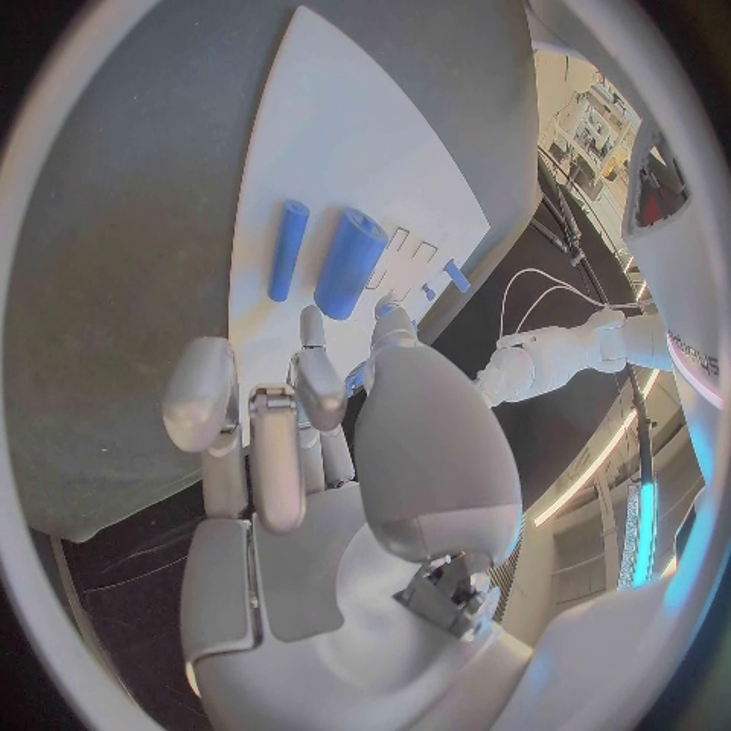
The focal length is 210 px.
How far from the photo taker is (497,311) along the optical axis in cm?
67.5

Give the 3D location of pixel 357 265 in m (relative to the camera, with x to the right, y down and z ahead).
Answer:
(-0.001, -0.051, 0.126)

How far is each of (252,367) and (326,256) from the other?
10.9cm

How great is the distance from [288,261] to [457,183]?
0.18 m

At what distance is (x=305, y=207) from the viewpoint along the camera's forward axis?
97 millimetres

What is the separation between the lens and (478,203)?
0.22 metres

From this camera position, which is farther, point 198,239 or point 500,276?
point 500,276

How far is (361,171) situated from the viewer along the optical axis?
10.6 centimetres

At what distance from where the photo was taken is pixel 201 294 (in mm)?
100

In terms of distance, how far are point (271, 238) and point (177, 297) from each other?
6.3 cm

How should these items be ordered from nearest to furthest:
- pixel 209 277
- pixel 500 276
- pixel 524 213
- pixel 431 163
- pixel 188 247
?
pixel 188 247
pixel 209 277
pixel 431 163
pixel 524 213
pixel 500 276

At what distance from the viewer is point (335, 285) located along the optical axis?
5.36 inches

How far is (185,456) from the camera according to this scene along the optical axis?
210 mm

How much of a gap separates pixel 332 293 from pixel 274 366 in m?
0.10

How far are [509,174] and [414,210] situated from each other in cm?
21.4

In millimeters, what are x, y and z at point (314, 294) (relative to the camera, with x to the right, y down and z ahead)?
(-34, -44, 154)

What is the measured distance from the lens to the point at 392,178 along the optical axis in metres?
0.12

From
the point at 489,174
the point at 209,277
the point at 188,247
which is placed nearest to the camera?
the point at 188,247

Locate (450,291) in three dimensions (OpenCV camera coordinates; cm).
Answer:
(20.9, -13.4, 43.1)

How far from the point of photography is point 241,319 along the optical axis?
132 millimetres

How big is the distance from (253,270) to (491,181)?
0.958ft

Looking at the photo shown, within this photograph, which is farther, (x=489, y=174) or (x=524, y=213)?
(x=524, y=213)

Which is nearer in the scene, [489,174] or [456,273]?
[489,174]
